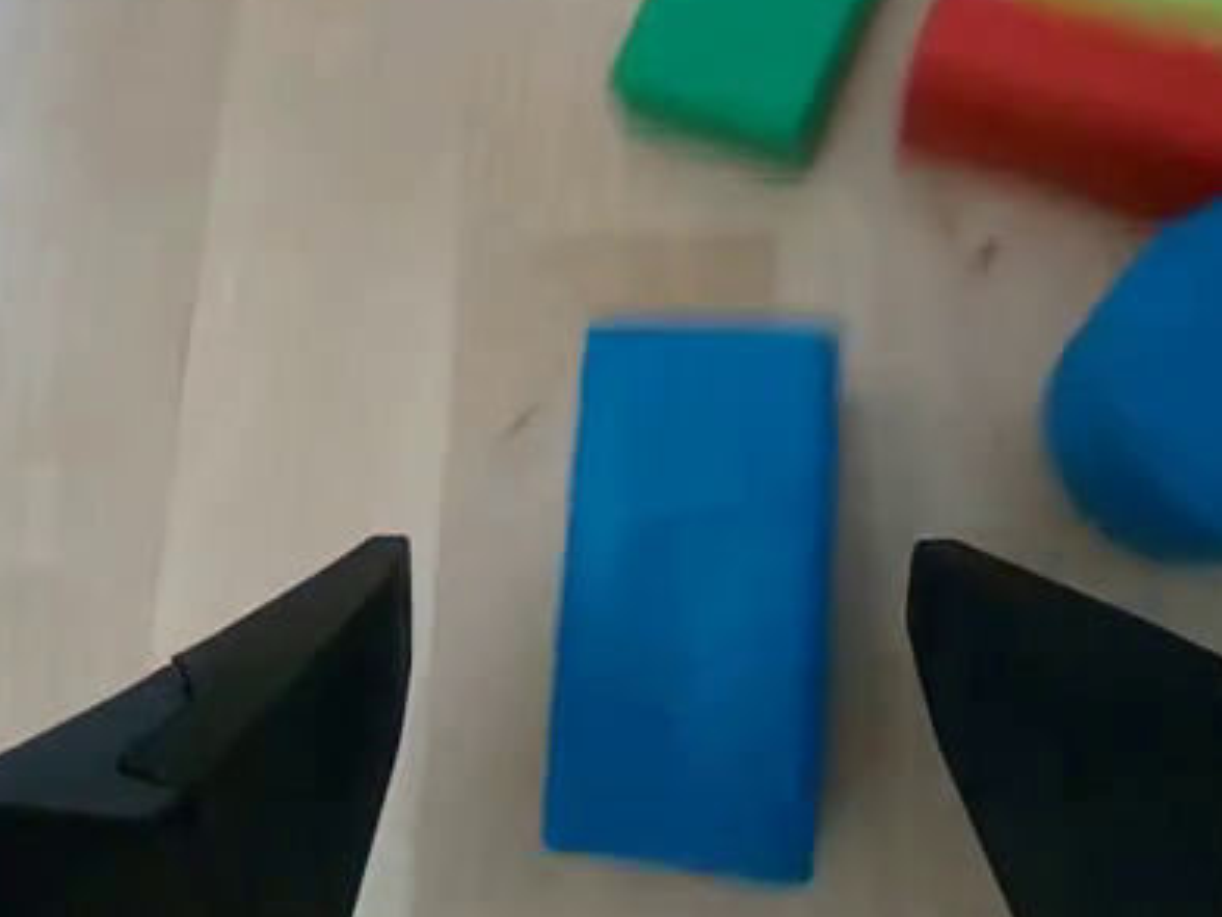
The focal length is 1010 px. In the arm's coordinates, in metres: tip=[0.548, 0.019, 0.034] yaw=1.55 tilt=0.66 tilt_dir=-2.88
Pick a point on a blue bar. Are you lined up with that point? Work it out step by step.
Blue bar: at (696, 594)
Where the gripper would land, going straight down: (672, 606)
Gap right in the picture ≈ 0.003 m
Gap up in the picture ≈ 0.001 m
Picture right, in the arm's axes = (cos(yaw), sin(yaw)) = (cos(1.55), sin(1.55)) = (0.021, 1.000)
Picture up, in the arm's axes = (-sin(yaw), cos(yaw)) = (-1.000, 0.021)
Move = gap right × picture right + gap up × picture up = 0.003 × (0.021, 1.000) + 0.001 × (-1.000, 0.021) = (-0.001, 0.003) m
Goal = tip + move = (0.548, 0.019) + (-0.001, 0.003) = (0.547, 0.022) m
Distance to move = √((-0.001)² + 0.003²) = 0.003 m
Lined up (within 0.02 m)? 0.003 < 0.02, so yes
